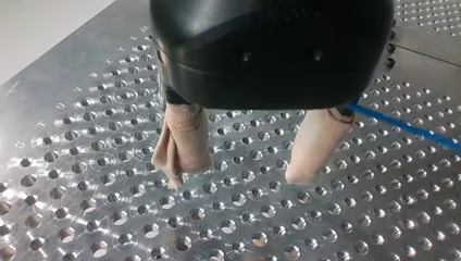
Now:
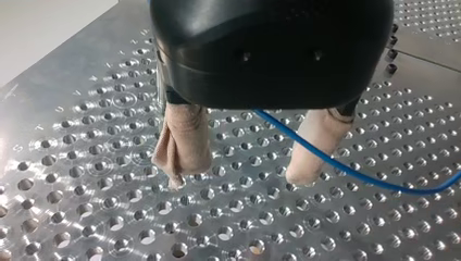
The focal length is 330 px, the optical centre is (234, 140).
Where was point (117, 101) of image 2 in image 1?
[118, 97]
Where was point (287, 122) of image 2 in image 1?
[287, 116]
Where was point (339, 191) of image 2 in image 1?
[340, 184]
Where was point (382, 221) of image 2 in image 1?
[382, 212]
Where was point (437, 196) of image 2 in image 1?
[436, 187]
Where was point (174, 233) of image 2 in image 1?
[177, 226]
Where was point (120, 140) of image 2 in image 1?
[121, 136]
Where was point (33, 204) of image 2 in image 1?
[36, 200]
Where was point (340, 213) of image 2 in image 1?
[341, 205]
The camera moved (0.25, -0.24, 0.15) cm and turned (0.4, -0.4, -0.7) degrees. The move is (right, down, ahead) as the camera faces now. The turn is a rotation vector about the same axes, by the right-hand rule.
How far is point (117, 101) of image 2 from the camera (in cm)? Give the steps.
Match in image 1: (118, 97)
Lens distortion: small
With the camera's turn undone = (118, 97) rotated by (-0.4, 0.4, 0.7) degrees = (121, 98)
Disparity in x = 121 - 117 = 4 px, too small to triangulate
Depth by eye ≈ 25.4 cm
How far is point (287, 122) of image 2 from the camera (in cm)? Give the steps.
Match in image 1: (287, 116)
Lens distortion: small
With the camera's turn undone = (287, 116) rotated by (-0.4, 0.4, 0.7) degrees = (290, 119)
Disparity in x = 290 - 287 = 3 px, too small to triangulate
Depth by eye ≈ 27.1 cm
